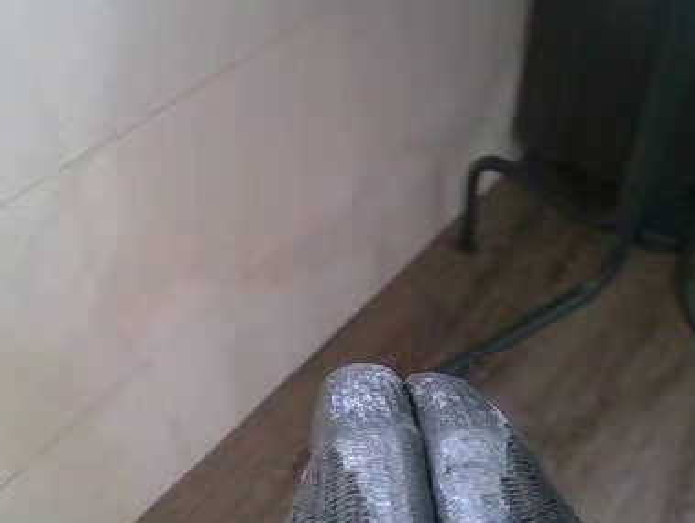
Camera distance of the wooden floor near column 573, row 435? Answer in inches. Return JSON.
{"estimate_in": 34}
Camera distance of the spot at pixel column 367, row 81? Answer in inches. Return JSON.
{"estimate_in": 33}
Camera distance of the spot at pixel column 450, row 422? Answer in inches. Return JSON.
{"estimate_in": 3}
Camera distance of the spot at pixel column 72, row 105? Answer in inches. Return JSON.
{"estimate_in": 22}
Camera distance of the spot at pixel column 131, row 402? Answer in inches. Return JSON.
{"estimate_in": 30}
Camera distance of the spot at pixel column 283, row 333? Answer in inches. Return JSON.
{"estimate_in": 36}
